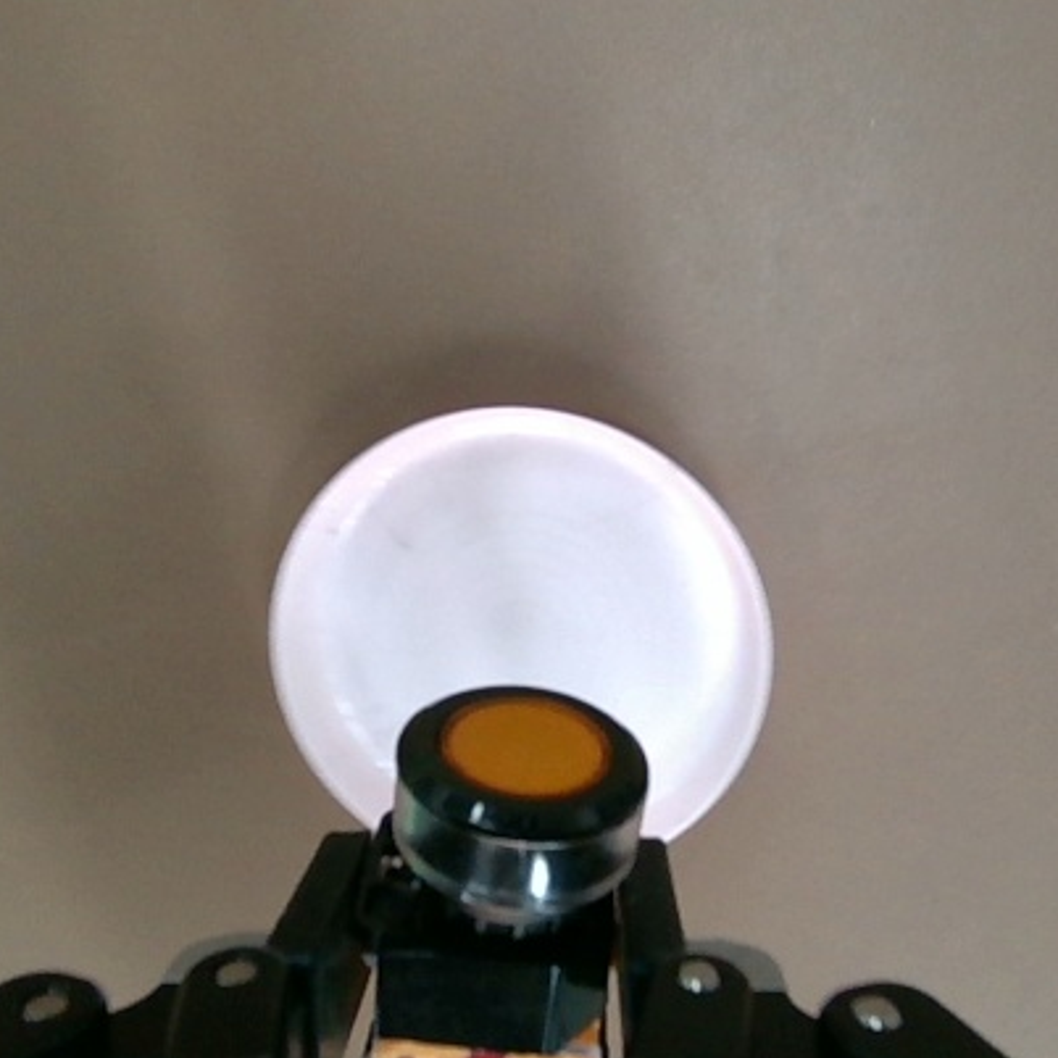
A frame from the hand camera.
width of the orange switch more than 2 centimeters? Yes
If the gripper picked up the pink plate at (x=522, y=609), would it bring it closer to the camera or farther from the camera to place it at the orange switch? Closer
